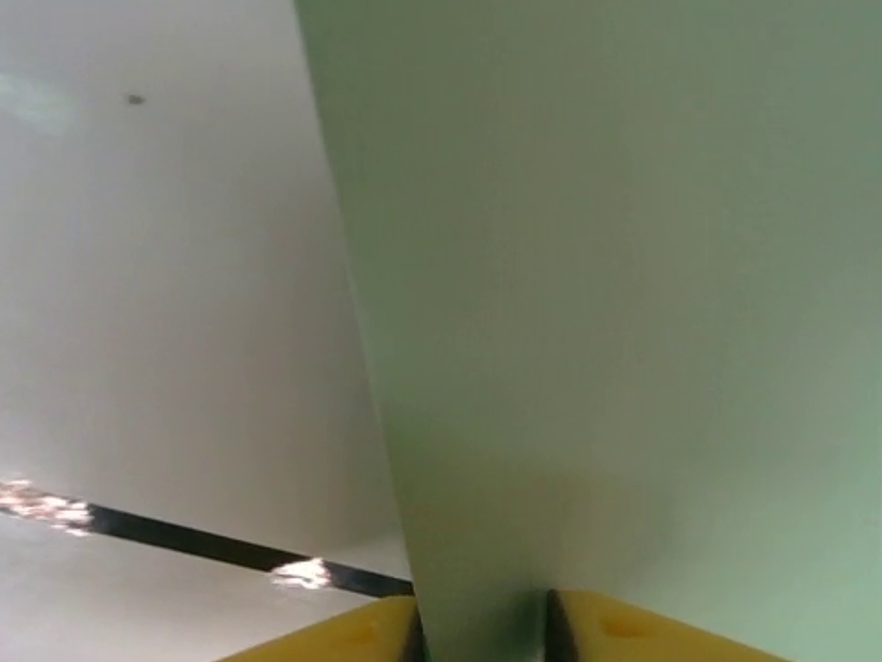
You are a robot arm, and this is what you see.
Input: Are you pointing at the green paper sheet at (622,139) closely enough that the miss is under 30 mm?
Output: Nope
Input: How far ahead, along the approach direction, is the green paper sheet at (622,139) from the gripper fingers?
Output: 35 mm
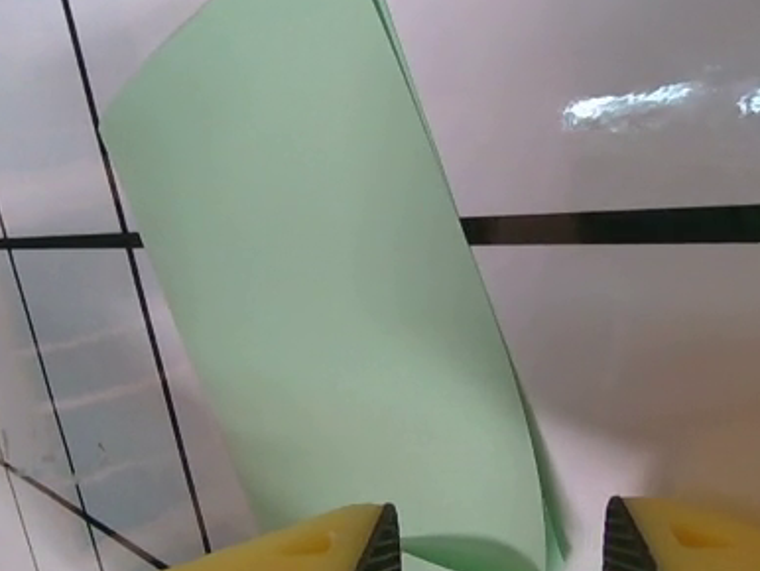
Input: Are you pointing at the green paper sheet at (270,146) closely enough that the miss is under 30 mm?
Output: Nope
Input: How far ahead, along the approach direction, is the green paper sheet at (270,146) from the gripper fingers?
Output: 61 mm
